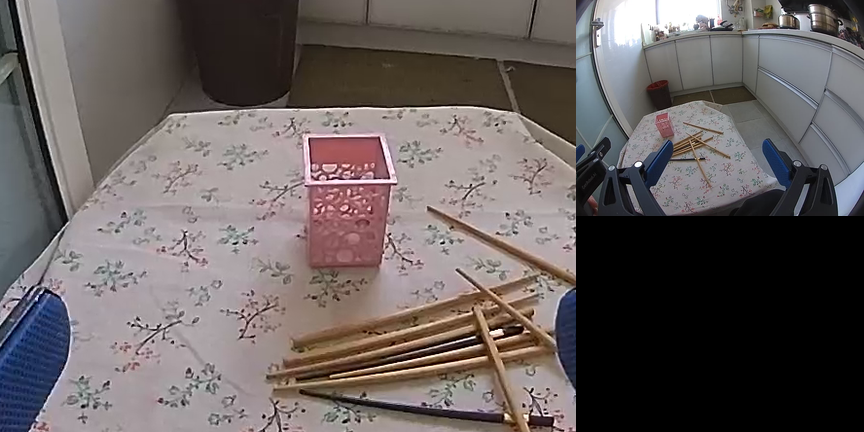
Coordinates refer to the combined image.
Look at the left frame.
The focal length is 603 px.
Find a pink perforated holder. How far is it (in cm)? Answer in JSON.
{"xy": [350, 211], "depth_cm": 51.3}
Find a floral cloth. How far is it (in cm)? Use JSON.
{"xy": [160, 425], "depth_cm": 40.1}
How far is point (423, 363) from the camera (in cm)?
45.4
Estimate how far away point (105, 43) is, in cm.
93.2
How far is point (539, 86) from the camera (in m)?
1.39
